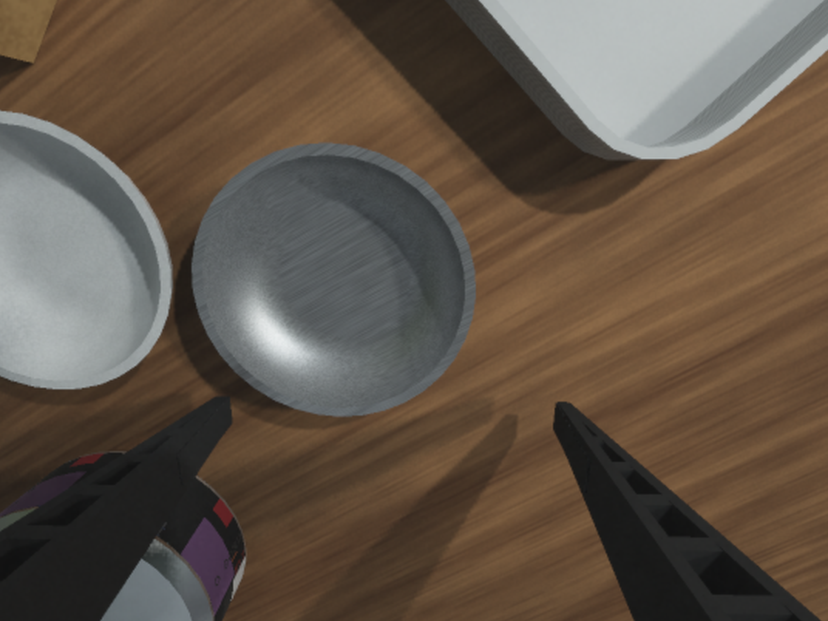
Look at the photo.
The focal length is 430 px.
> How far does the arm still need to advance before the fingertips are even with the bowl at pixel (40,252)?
about 1.4 cm
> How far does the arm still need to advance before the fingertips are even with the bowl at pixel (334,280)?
about 1.3 cm
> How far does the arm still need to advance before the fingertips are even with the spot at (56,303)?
about 1.4 cm
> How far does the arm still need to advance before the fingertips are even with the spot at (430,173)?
about 1.7 cm
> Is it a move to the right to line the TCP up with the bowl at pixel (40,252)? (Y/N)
N
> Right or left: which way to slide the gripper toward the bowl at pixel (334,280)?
left
